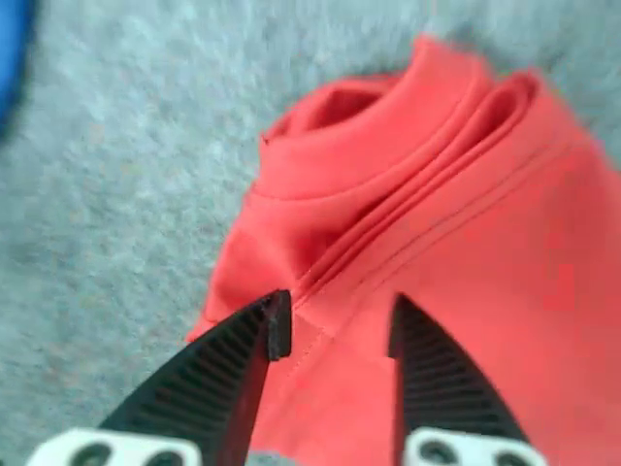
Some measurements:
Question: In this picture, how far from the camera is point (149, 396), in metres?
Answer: It's 0.086 metres away.

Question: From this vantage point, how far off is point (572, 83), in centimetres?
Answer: Its depth is about 12.9 centimetres.

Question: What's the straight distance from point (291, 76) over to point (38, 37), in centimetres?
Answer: Roughly 7.3 centimetres in a straight line.

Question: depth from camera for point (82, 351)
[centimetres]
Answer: Depth: 17.4 centimetres.

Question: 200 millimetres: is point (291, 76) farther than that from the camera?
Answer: No.

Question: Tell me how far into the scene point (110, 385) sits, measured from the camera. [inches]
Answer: It's roughly 7.1 inches from the lens.

